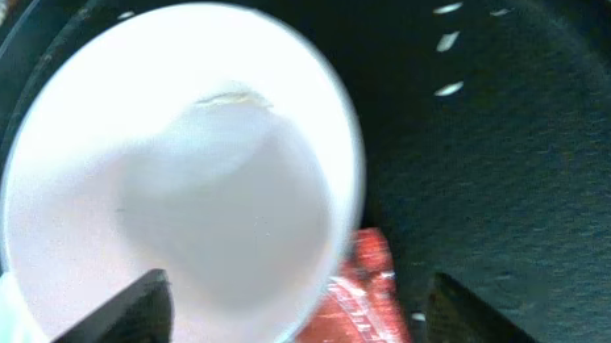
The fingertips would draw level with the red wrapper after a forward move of 0.04 metres.
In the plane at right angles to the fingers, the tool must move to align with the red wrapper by 0.02 metres right and 0.06 metres down.
